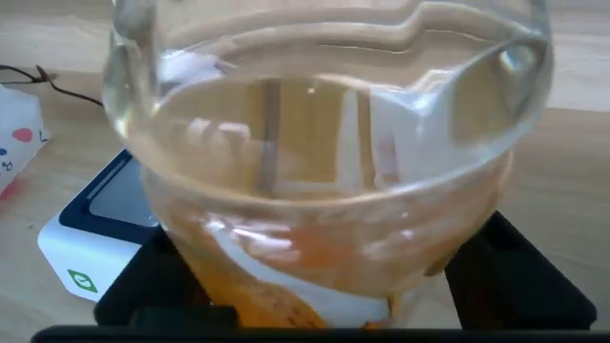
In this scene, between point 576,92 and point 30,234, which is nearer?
point 30,234

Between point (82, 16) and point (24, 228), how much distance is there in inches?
16.65

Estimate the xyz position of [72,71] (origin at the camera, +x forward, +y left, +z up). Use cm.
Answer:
(60.7, 45.2, 20.3)

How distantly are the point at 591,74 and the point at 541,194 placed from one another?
7.35 inches

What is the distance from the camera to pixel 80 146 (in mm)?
377

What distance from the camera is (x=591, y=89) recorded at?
0.344 meters

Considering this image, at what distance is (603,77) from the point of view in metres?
0.335

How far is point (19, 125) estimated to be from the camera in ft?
1.060

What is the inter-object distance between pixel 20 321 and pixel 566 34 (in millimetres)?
536

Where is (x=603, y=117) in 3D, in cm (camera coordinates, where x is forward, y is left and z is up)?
(34.0, -33.2, 6.3)

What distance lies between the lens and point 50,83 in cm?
56.5

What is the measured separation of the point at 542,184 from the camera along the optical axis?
27.0cm

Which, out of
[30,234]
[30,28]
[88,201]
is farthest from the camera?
[30,28]

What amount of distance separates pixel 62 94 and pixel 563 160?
0.695 metres

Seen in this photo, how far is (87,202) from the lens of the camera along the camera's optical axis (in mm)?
200

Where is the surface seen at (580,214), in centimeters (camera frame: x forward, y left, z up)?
(24.1, -21.7, -3.1)

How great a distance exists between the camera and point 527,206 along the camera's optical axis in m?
0.252

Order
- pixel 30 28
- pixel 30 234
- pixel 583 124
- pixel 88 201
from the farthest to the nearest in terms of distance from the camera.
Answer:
pixel 30 28
pixel 583 124
pixel 30 234
pixel 88 201

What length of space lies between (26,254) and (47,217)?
0.042 meters

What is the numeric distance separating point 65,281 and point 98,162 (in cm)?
18.2

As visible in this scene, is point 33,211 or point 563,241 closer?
point 563,241

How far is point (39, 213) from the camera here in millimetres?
288
